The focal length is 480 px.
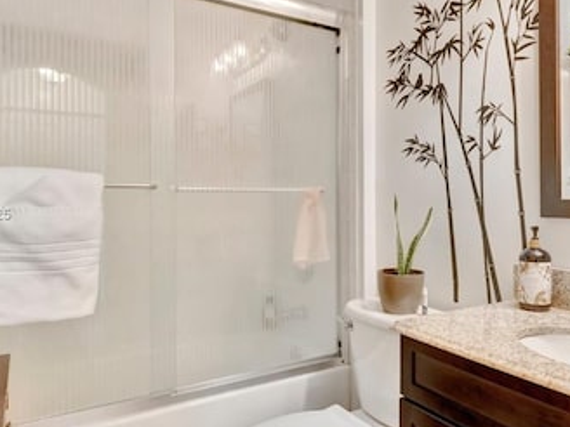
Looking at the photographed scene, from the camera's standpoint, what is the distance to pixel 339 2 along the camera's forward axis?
2.13m

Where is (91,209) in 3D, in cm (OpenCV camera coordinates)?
(-62, -1, 166)

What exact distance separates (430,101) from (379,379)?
99 cm

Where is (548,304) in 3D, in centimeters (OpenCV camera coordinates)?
(69, 24, 117)

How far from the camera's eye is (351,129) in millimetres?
2037

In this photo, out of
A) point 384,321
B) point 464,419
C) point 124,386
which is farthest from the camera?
point 124,386

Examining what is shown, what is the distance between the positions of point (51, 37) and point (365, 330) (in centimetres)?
141

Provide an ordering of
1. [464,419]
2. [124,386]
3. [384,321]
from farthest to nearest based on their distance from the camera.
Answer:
[124,386], [384,321], [464,419]

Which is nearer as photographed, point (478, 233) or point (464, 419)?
point (464, 419)

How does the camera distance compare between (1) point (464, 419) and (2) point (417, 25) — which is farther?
(2) point (417, 25)

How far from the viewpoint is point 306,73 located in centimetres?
211

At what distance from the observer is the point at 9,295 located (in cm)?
153

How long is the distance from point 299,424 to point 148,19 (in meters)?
1.49

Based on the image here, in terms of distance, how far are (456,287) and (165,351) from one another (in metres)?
1.07

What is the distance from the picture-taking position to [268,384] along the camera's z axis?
189cm

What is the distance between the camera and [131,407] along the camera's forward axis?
1.71 metres

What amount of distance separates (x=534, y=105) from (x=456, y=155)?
0.32m

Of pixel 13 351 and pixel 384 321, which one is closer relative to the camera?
pixel 384 321

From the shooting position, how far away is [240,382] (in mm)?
1890

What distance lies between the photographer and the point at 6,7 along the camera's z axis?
1595 millimetres

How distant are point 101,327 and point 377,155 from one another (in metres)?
1.23

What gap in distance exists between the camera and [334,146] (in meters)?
2.11

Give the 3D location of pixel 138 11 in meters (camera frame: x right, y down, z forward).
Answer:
(-0.50, -0.71, 1.78)
